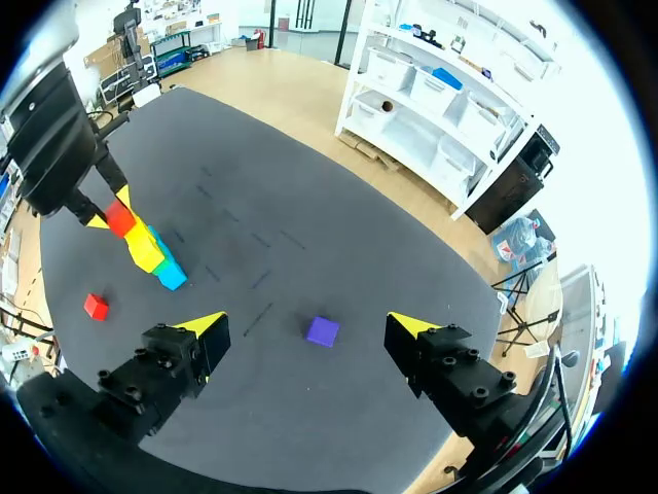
The width across the purple cube works out to 35 mm.
The straight-line distance between the purple cube at x=322, y=329 and the table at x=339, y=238 is 145 mm.
Out of the table and the purple cube, the one further from the camera is the table.
